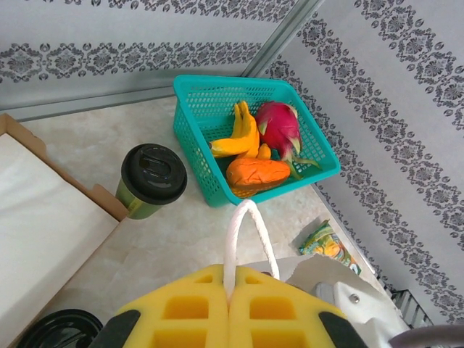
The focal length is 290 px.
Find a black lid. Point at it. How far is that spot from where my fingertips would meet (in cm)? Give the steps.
Where the fingertips would meet: pixel (229, 280), depth ≈ 9.4 cm
Black lid: pixel (154, 174), depth ≈ 36.6 cm
Ahead = object depth - fingertip depth = 36.6 - 9.4 = 27.2 cm
Right of the fingertips ≈ -9.5 cm
Down from the fingertips ≈ -3.7 cm
Straight-line distance = √(ahead² + right² + down²) = √(27.2² + (-9.5)² + (-3.7)²) = 29.0 cm
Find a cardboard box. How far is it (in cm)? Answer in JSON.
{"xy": [10, 127], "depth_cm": 38.0}
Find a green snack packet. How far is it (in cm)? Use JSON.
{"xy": [322, 242], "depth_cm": 61.2}
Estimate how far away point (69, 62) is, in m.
0.44
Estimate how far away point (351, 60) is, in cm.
65.6
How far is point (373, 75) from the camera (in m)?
0.64
